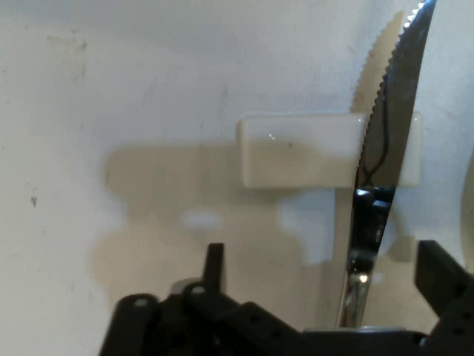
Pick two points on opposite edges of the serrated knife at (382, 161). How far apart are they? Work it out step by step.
True size ≈ 1.7 cm
Endpoints: (359, 156), (401, 166)
Apparent size = √((401 − 359)² + (166 − 156)²) = 43 px
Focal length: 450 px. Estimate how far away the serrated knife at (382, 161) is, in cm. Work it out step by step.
Depth = focal length × true size ÷ apparent size = 450 × 1.7 ÷ 43 = 17.8 cm
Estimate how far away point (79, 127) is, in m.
0.22
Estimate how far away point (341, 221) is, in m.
0.21
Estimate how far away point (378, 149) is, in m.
0.19
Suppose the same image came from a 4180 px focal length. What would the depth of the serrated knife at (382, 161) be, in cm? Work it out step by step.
Depth = focal length × true size ÷ apparent size = 4180 × 1.7 ÷ 43 = 165.3 cm
